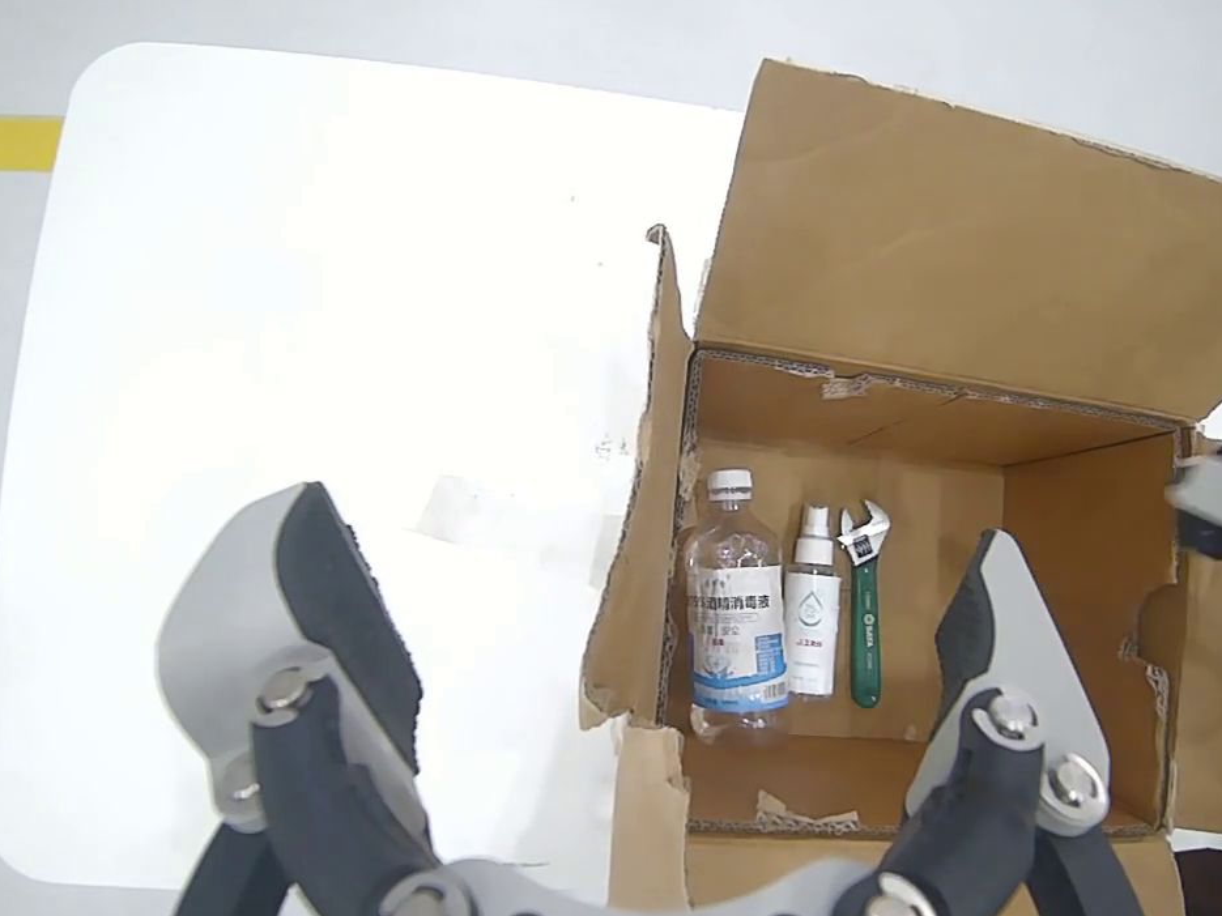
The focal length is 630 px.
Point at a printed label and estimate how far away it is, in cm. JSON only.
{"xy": [739, 664], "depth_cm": 39.0}
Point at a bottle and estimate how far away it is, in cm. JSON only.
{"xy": [732, 558], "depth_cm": 40.2}
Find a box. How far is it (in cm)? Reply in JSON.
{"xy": [959, 319], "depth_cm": 30.1}
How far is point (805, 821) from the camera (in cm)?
30.6
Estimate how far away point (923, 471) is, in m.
0.492
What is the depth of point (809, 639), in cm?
42.9
